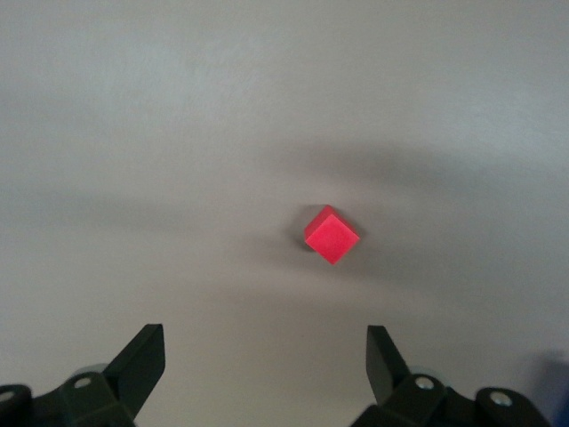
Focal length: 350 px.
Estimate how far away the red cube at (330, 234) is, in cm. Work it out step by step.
Real size ≈ 3.7 cm
Opposite edges: (315, 251), (345, 219)
Size in pixels = √((345 − 315)² + (251 − 219)²) = 44 px
Depth = focal length × real size / size in pixels = 350 × 3.7 / 44 = 29.4 cm
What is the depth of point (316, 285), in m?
0.36
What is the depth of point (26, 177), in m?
0.33
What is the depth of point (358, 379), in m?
0.38
